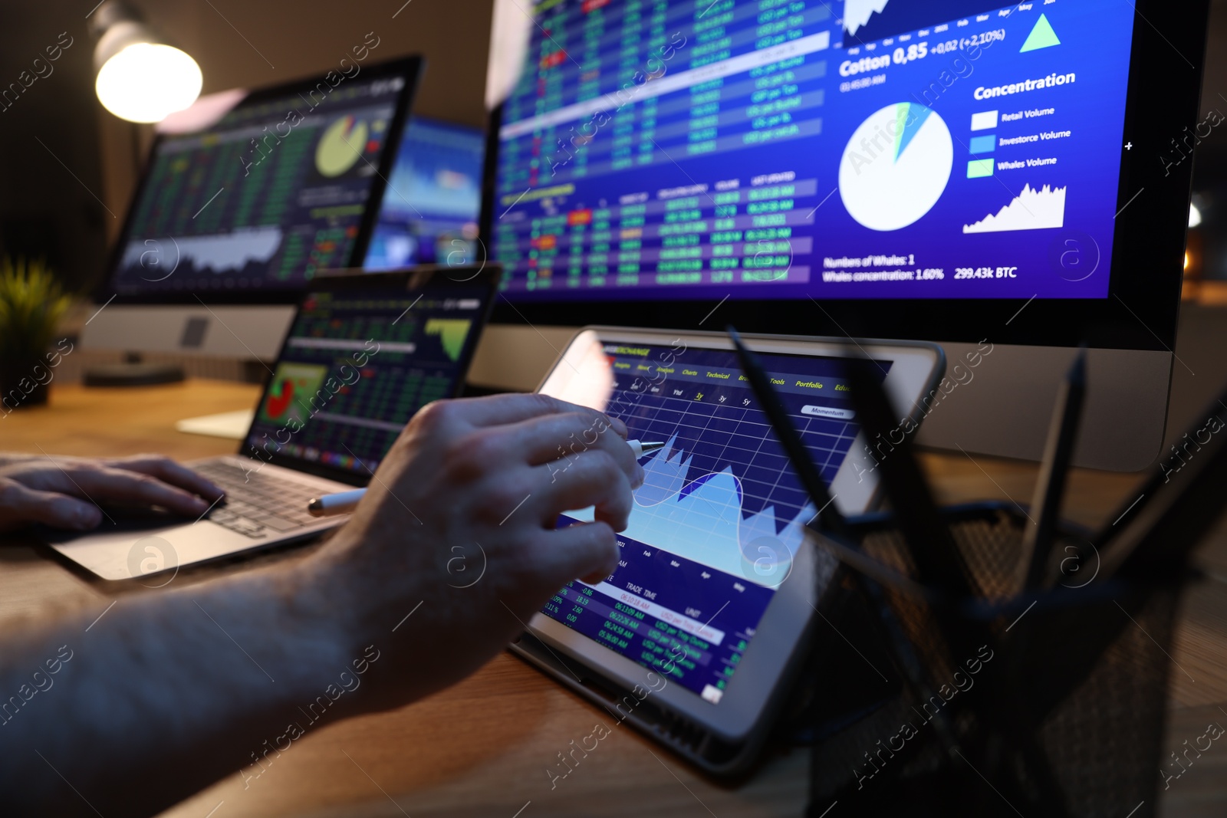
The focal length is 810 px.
Please give distance of the tablet @ (712, 529) from the computer monitor @ (253, 211). (Unit: cm) Tell me briefly.
Roughly 74.6 cm.
Please report the distance between the lens and the computer monitor @ (253, 211). (Unit: cm) Tell me briefly.
89.3 cm or so.
What's the camera depth reading for the tablet in cm? Tell me briefly.
It's about 35.1 cm away.
